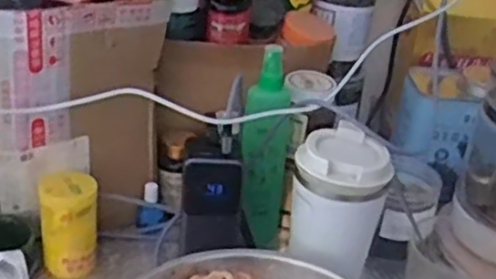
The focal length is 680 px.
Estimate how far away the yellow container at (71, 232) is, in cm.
62.7
